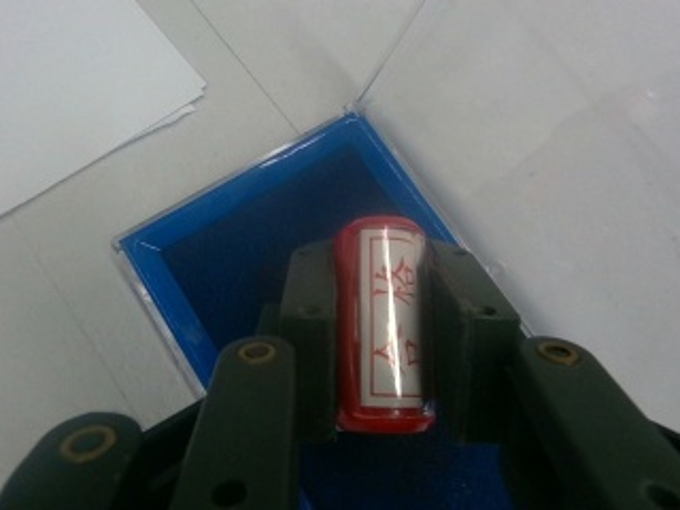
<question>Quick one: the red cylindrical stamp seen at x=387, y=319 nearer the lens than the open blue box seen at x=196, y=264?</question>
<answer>yes</answer>
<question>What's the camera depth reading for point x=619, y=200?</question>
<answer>167mm</answer>
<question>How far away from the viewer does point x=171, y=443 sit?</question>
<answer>67mm</answer>
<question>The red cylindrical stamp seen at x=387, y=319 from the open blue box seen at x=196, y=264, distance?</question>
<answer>65mm</answer>
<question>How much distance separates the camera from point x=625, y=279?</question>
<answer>159mm</answer>
